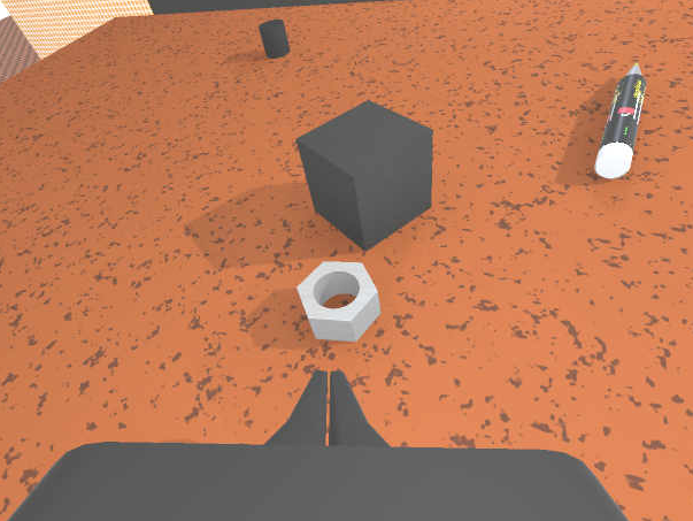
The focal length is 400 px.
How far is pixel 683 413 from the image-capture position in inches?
5.46

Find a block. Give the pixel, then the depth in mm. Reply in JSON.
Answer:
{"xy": [369, 171], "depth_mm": 180}

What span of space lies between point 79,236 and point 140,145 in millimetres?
106

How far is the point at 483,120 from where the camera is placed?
0.911 feet

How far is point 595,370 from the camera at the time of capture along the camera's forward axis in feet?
0.50

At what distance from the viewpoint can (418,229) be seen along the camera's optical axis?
0.711 feet

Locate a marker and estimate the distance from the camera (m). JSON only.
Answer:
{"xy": [622, 125], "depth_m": 0.225}

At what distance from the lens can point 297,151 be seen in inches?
11.29

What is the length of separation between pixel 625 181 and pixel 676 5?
25.3 centimetres

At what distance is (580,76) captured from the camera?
297 mm

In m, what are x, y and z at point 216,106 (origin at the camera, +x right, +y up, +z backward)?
(-0.116, 0.136, -0.356)

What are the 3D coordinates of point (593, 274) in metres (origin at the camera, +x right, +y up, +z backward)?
(0.111, -0.006, -0.182)

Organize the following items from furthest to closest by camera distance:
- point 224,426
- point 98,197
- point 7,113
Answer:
point 7,113
point 98,197
point 224,426

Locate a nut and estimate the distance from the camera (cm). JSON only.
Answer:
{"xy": [332, 285], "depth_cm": 18.9}

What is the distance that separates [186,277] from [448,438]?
15.6 centimetres

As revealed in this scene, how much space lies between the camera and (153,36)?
523mm

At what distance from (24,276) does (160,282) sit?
0.10 metres

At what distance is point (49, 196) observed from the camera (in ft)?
0.97

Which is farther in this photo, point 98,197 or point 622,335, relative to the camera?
point 98,197

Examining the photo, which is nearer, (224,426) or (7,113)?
(224,426)

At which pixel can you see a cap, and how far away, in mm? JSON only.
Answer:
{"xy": [274, 38], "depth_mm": 395}
